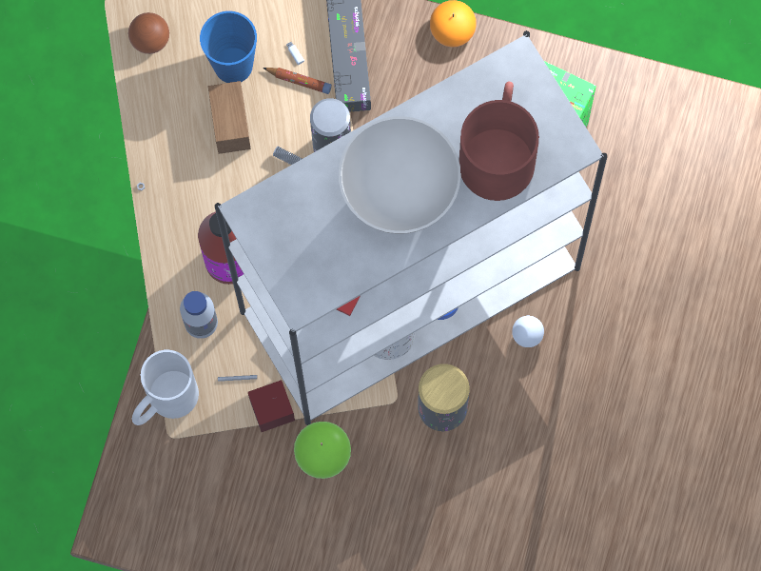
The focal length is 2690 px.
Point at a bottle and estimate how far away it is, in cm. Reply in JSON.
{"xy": [198, 314], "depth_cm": 352.4}
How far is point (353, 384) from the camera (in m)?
3.594
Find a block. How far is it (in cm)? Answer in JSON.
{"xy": [229, 117], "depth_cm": 364.0}
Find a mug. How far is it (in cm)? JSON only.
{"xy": [166, 386], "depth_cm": 359.9}
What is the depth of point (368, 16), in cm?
373.7
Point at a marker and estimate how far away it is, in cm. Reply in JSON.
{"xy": [300, 79], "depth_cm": 369.6}
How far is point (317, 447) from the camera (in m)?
3.513
